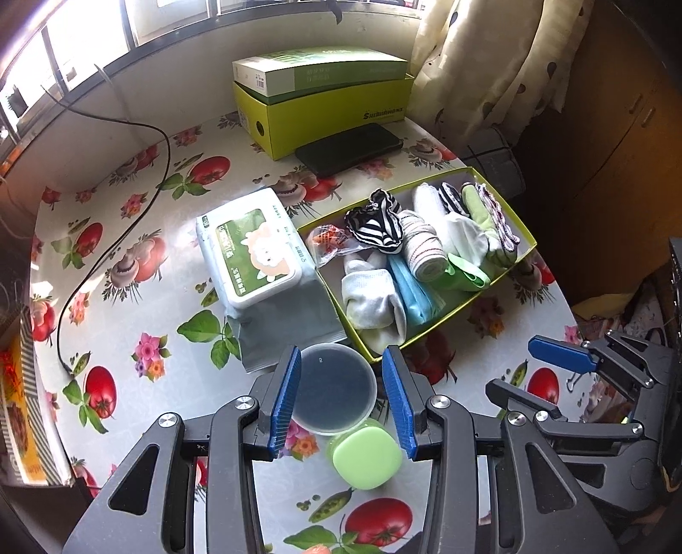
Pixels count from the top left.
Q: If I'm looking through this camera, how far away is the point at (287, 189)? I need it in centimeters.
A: 32.8
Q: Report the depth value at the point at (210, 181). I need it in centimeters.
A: 33.0
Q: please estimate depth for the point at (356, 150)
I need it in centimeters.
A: 35.6
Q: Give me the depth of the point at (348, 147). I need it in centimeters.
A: 35.8
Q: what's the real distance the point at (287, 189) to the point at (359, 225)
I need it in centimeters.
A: 13.1
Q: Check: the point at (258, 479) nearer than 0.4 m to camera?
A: yes
